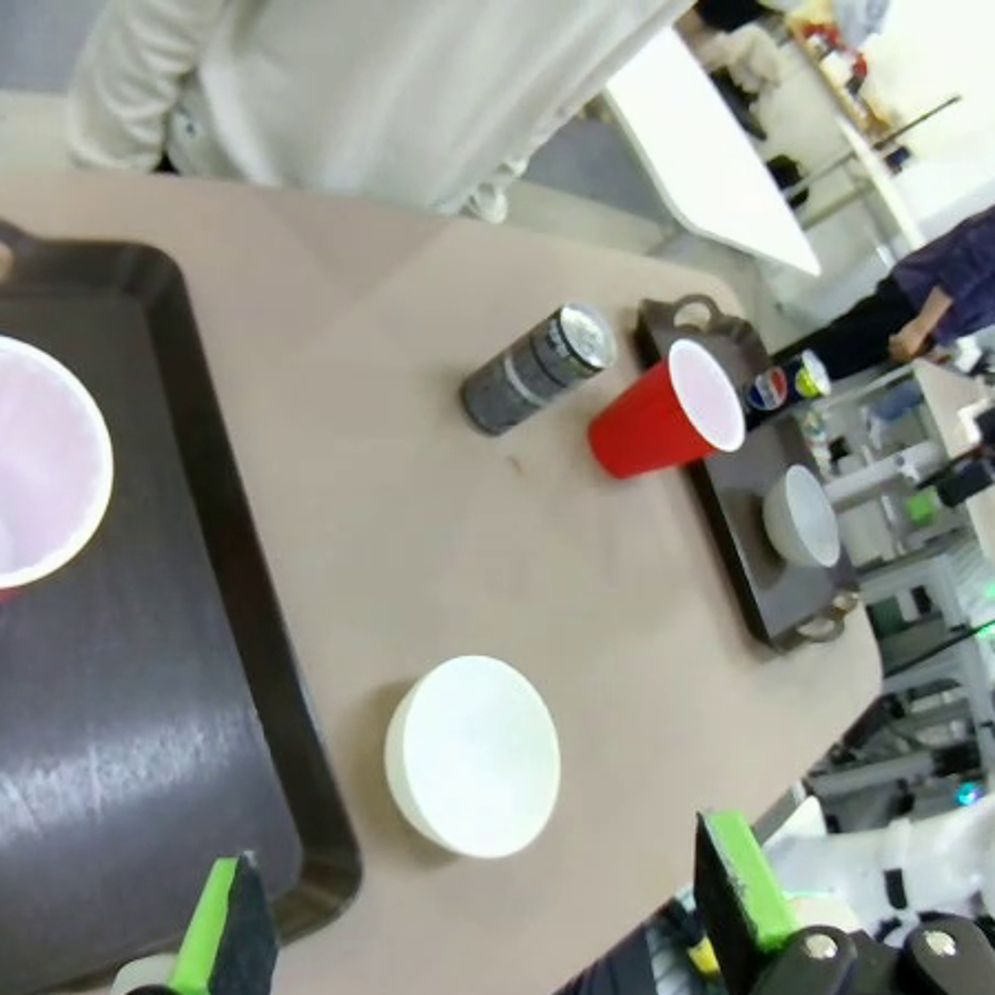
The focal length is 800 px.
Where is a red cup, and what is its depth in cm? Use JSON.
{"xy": [679, 415], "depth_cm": 59.1}
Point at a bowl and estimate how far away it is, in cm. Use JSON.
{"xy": [473, 743], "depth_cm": 43.6}
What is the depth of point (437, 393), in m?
0.578
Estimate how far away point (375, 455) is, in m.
0.522
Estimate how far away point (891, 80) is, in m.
3.015
